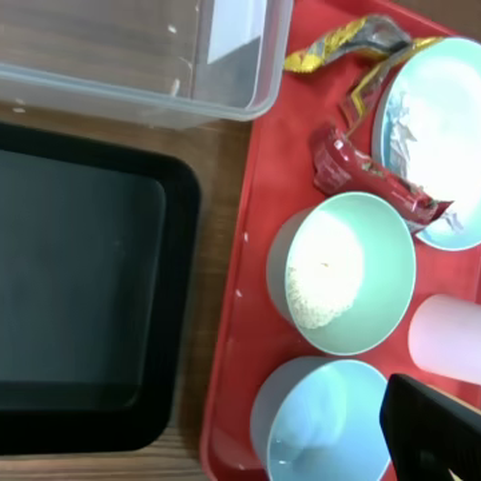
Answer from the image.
Suppose a robot drags the red wrapper at <349, 173> a little to the left. Relative to the image, is that away from the centre or toward the centre? Answer: Toward the centre.
Would rotating the camera to the right push the red wrapper at <349, 173> further from the centre of view? Answer: No.
